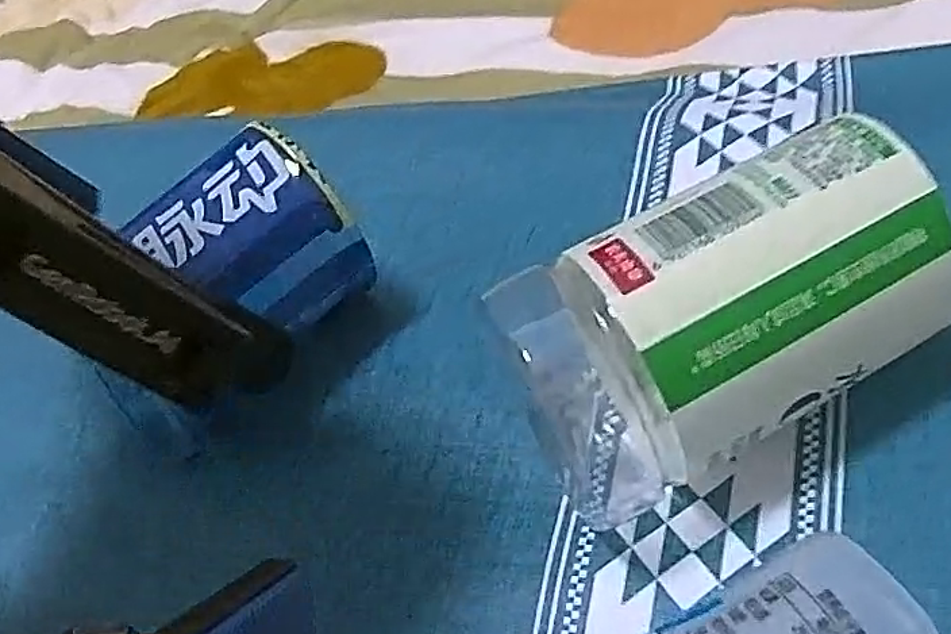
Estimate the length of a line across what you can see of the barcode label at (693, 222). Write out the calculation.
True size ≈ 2.7 cm
Endpoints: (648, 245), (752, 193)
Size in pixels = sqrt((752 - 648)^2 + (245 - 193)^2) = 116 px
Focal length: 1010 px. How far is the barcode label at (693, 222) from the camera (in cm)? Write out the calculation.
Distance from the camera = focal length * true size / size in pixels = 1010 * 2.7 / 116 = 23.5 cm
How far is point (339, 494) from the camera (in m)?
0.268
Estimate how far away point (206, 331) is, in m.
0.189
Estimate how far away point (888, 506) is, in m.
0.240
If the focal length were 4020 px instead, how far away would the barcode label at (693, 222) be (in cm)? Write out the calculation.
Distance from the camera = focal length * true size / size in pixels = 4020 * 2.7 / 116 = 93.6 cm
